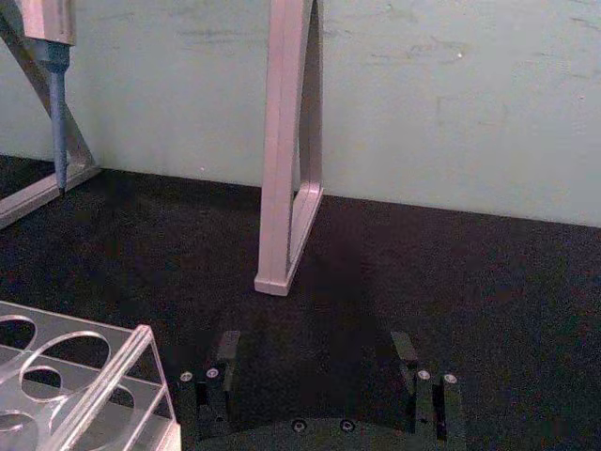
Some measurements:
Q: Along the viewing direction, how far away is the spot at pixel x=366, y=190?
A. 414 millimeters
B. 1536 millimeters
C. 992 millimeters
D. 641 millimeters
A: A.
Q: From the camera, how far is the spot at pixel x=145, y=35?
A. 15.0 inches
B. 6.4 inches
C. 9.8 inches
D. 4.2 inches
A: A.
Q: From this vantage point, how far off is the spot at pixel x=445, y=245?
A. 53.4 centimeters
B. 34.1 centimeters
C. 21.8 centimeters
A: B.
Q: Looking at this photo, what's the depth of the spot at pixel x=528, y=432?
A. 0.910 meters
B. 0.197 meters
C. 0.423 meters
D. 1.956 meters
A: B.
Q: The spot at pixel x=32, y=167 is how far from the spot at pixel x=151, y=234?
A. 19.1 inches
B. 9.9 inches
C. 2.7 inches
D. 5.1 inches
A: B.
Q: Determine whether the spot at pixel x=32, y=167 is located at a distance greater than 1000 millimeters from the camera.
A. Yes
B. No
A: B.
